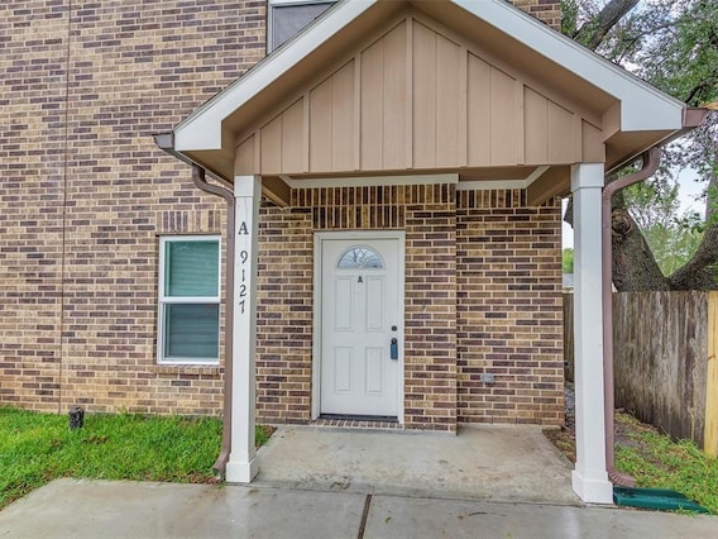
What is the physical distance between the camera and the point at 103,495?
138 inches

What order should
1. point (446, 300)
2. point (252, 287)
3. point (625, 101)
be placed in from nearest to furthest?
1. point (625, 101)
2. point (252, 287)
3. point (446, 300)

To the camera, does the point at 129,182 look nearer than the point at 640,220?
Yes

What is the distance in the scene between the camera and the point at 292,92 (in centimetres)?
354

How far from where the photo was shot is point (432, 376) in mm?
4780

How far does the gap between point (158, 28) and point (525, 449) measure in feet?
22.3

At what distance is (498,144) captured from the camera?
10.7ft

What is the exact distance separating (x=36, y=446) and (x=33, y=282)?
231 cm

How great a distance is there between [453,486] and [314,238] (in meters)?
3.14

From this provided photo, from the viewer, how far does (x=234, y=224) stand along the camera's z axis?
12.3 ft

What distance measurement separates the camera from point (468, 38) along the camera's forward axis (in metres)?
3.35

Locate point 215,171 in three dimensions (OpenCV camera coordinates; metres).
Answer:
(-1.35, -0.93, 3.88)

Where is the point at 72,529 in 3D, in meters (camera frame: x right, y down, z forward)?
(-2.09, 1.90, 3.04)

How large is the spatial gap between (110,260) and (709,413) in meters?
7.16

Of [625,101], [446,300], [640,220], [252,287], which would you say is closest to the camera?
[625,101]

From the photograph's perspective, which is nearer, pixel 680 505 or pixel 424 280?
pixel 680 505

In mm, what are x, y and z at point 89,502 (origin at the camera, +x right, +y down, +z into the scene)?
(-2193, 1902, 3378)

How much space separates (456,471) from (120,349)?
443 cm

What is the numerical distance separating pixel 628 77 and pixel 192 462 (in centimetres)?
498

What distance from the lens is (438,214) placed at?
4.83 m

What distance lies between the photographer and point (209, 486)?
11.7 feet

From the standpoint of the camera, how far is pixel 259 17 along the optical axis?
17.0 feet

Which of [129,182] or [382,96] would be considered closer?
[382,96]
